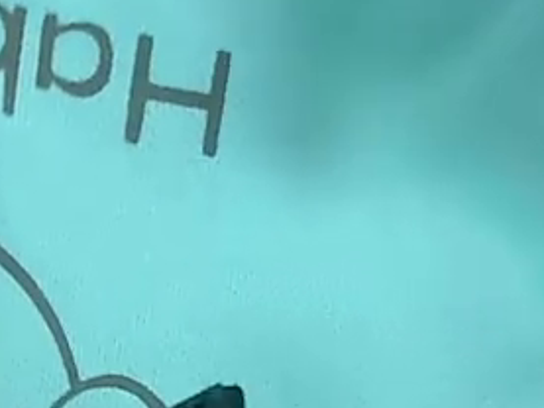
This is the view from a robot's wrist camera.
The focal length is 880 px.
Input: How distant is the surface at <103, 95> from the teal shirt at <403, 193>? In centimetres, please. Roughly is fine. Reply in plain English.
Output: They're about 6 centimeters apart.
Input: From where this photo was taken, how far away is the teal shirt at <403, 193>? In centimetres, please. Roughly is fine. Reply in plain English.
Output: The depth is 16 centimeters.
Input: I'd like the distance from the camera to the surface at <217, 295>. In centimetres, please. Roughly is fine. Reply in plain English.
Output: The surface at <217, 295> sits about 18 centimeters away.
